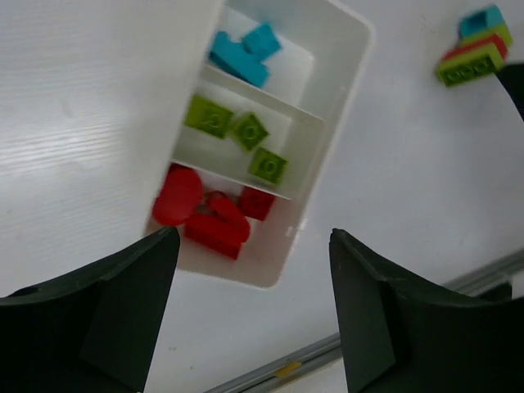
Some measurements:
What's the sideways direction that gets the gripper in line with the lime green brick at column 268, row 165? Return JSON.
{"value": "right"}
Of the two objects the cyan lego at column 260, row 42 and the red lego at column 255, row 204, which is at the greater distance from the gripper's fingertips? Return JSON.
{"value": "cyan lego"}
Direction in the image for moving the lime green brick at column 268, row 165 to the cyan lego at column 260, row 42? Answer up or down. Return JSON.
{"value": "up"}
